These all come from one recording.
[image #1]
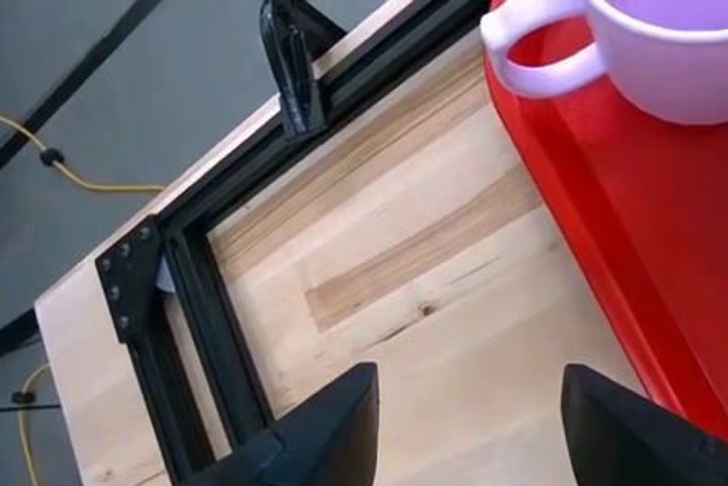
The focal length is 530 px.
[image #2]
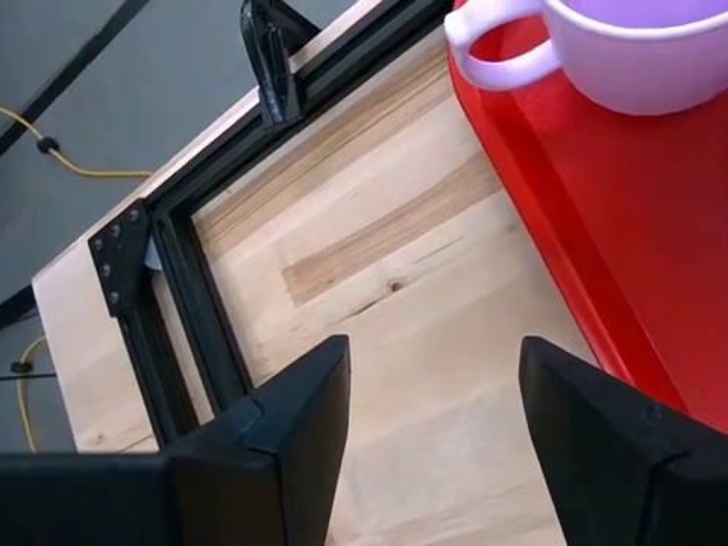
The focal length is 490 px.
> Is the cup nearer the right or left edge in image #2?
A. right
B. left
A
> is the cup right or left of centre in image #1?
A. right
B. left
A
